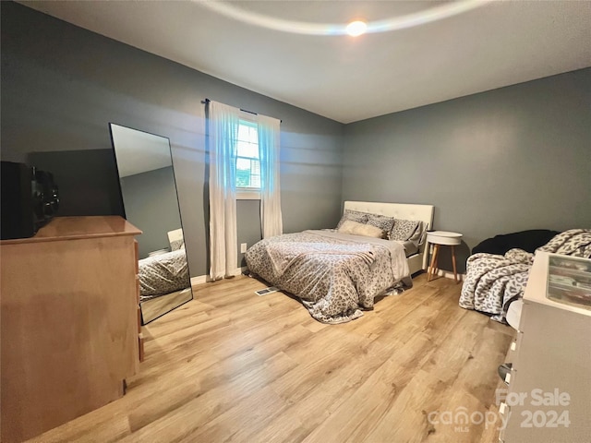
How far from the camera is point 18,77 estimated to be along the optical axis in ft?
5.60

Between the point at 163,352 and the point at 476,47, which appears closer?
the point at 163,352

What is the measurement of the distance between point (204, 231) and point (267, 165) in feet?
4.00

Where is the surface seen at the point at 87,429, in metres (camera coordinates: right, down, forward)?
(-0.96, 0.96, 1.05)

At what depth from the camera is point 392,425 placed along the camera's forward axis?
1.11 meters

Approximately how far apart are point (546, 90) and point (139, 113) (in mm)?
4237

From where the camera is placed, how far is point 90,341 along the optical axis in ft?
3.70

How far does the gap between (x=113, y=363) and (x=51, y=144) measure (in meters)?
1.82

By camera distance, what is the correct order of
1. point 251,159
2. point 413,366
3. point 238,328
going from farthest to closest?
point 251,159 → point 238,328 → point 413,366

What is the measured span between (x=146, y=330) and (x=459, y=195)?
12.6 feet

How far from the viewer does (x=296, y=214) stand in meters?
3.77

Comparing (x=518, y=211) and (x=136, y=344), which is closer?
(x=136, y=344)

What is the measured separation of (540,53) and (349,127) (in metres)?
2.55

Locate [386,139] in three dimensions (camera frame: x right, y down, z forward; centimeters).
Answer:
(151, -135, 380)

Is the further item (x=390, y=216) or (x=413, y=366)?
(x=390, y=216)

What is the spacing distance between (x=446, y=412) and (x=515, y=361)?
693 millimetres

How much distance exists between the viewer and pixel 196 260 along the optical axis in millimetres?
2725

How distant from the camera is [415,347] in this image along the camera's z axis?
1690 mm

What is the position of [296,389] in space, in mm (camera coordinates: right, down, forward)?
(8, 952, 1297)

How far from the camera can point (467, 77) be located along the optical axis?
251cm

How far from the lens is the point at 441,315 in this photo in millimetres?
2176

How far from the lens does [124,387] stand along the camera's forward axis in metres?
1.28

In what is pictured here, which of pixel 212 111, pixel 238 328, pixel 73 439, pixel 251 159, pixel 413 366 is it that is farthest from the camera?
pixel 251 159
